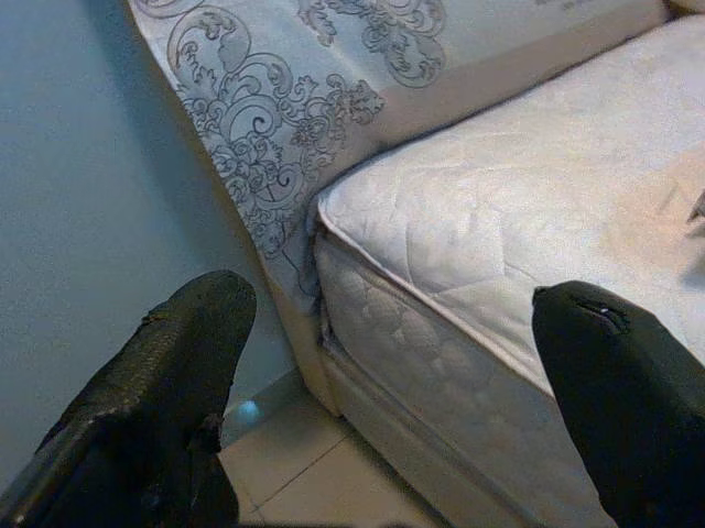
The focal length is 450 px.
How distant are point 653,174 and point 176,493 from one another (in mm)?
597

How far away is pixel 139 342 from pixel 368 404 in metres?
0.68

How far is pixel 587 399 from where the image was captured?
78mm

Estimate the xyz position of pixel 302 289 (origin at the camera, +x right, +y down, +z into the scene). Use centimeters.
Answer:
(-8.2, 4.1, 68.3)

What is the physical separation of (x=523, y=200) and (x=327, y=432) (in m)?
0.58

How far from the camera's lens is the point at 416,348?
53.4 centimetres

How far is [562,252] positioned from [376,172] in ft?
0.90

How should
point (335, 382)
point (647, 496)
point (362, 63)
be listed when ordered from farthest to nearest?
point (335, 382)
point (362, 63)
point (647, 496)

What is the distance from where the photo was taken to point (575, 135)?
2.042 feet

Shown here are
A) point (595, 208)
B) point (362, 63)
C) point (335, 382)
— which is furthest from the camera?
point (335, 382)

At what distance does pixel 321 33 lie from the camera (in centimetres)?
55.3

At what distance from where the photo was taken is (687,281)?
376 millimetres

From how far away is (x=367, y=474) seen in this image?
2.591 ft

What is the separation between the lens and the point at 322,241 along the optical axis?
0.63 meters

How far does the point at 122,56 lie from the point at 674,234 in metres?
0.66

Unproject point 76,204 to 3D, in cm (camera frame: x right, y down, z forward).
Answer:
(-37.5, -8.0, 59.8)

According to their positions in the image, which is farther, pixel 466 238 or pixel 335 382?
pixel 335 382

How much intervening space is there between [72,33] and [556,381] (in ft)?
2.13

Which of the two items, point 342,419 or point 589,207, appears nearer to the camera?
point 589,207

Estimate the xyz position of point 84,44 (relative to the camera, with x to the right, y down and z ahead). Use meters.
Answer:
(-0.328, -0.264, 0.537)

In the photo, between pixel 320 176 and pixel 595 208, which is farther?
pixel 320 176

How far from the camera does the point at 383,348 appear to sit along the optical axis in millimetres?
599

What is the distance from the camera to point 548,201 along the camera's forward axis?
0.50 meters
